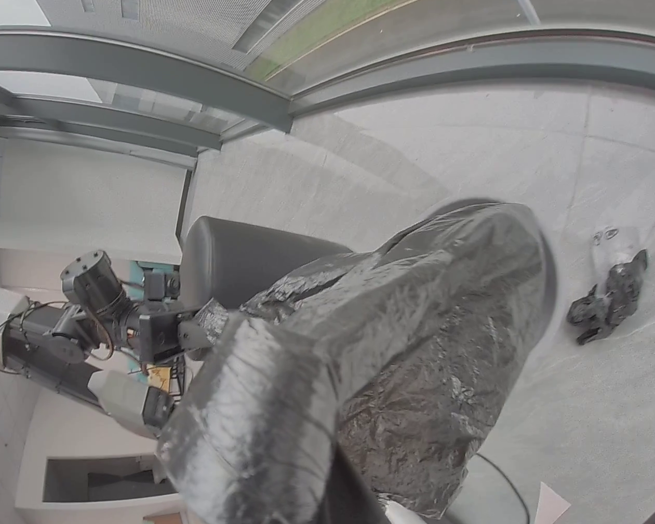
Let me know the depth of pixel (x=215, y=103). Answer in inches. Answer in a sentence. Answer: Its depth is about 36.5 inches.
How much distance separates the camera from pixel (x=326, y=99) (inches)? Tell me briefly. Answer: Approximately 35.8 inches.
Is the camera closer to pixel (x=545, y=335) than to pixel (x=213, y=55)? Reply YES or NO. Answer: YES
what is distance between pixel (x=322, y=50) and pixel (x=332, y=233)
Answer in inches. Tell me briefly. Answer: Estimated: 23.0 inches.
